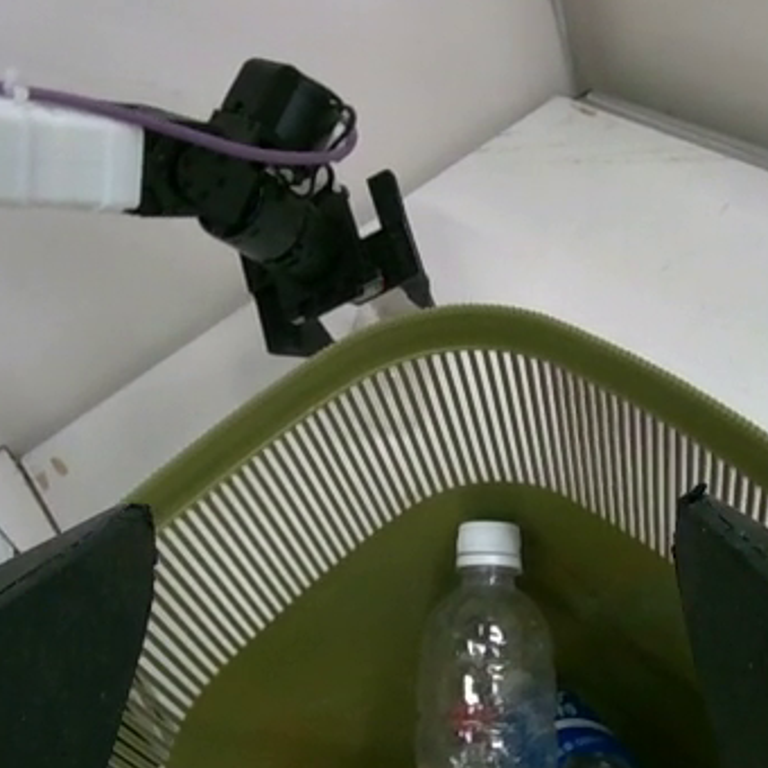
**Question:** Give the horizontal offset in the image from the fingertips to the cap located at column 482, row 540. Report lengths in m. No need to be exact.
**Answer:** 0.02 m right

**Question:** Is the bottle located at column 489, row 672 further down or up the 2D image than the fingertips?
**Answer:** Down

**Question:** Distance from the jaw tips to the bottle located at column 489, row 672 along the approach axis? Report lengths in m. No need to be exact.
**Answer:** 0.08 m

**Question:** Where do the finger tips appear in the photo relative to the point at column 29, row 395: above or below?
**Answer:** Below

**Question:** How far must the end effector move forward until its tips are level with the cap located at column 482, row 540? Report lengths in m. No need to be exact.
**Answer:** 0.14 m

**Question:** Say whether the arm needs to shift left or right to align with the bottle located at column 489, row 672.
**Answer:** Right

